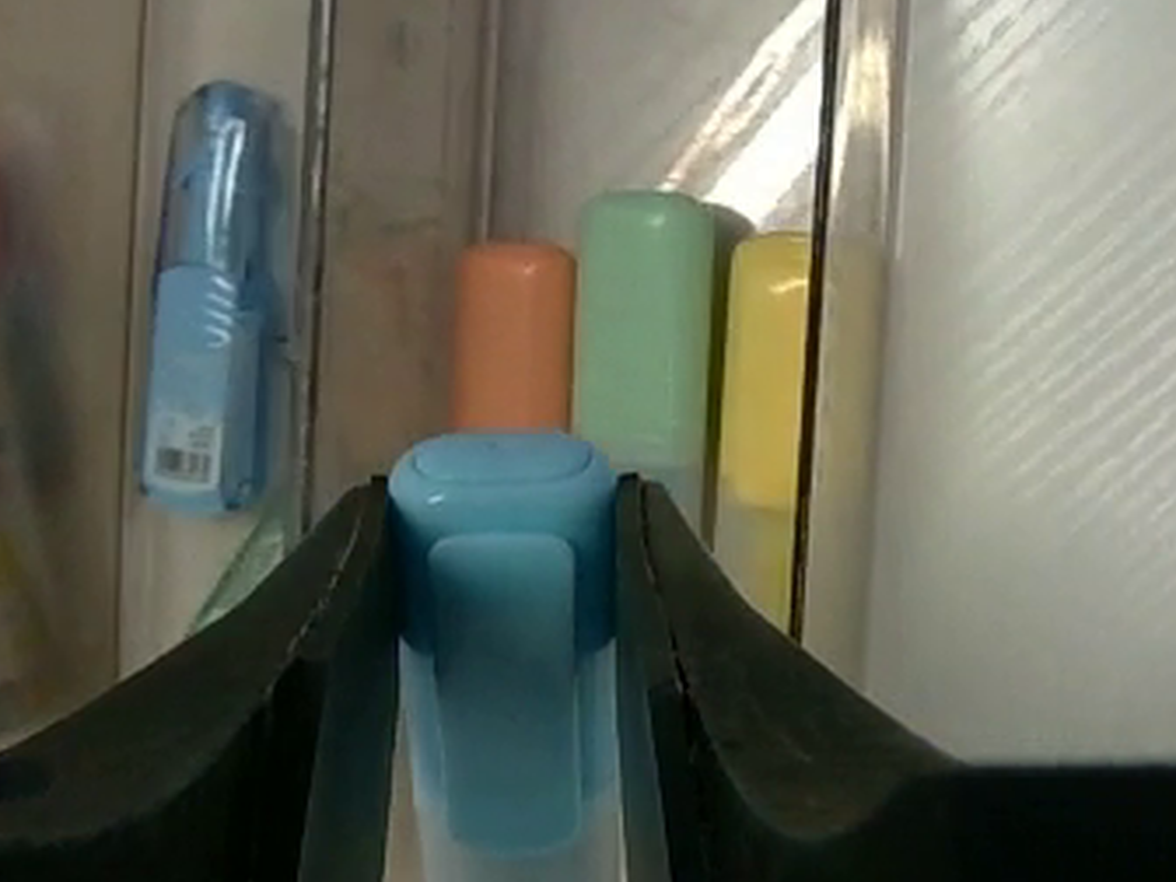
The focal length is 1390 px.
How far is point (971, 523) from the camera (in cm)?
23.5
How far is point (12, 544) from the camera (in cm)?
27.0
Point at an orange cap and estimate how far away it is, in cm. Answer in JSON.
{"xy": [519, 285], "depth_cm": 24.1}
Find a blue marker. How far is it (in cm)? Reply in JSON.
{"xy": [215, 313], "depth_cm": 26.9}
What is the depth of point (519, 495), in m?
0.135
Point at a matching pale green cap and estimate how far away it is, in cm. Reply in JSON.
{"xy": [649, 239], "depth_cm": 23.2}
